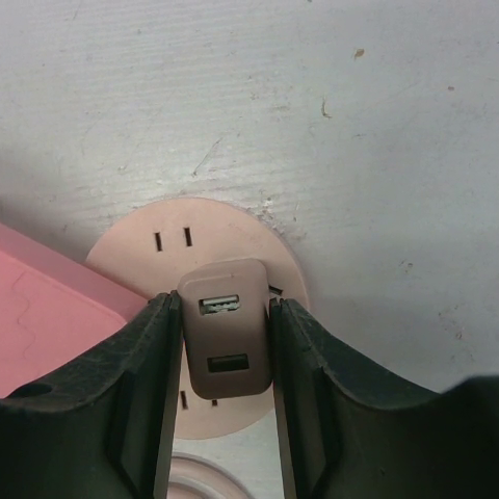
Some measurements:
- the plug measured width: 1 inch
- the plug vs the round socket closest: the plug
- the plug seen at (224, 333) distance from the round socket seen at (224, 224): 3 inches
